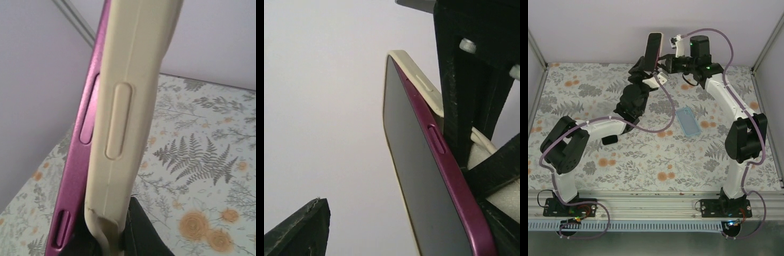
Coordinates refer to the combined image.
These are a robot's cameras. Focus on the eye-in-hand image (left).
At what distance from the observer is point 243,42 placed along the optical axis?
0.366 m

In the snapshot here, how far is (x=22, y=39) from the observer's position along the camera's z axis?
1.940ft

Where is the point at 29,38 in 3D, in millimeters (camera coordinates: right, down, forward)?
(-268, -243, 600)

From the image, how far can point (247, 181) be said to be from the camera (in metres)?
0.359

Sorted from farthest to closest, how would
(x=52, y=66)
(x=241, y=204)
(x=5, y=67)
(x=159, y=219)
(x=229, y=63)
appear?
(x=52, y=66)
(x=5, y=67)
(x=229, y=63)
(x=159, y=219)
(x=241, y=204)

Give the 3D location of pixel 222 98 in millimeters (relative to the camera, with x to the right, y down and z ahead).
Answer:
(186, -58, 467)

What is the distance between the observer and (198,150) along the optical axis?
0.431 metres

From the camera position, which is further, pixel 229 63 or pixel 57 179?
pixel 57 179

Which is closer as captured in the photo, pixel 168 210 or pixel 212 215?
pixel 212 215

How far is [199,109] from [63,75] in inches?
16.61

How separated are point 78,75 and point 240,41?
19.20 inches

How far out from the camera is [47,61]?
64.9 cm

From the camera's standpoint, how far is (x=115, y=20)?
44 millimetres

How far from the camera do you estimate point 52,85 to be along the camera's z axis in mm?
683

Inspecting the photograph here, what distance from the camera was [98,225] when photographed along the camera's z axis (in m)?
0.063

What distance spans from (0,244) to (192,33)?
673mm

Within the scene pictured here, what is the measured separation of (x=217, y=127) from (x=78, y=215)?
41.3 cm
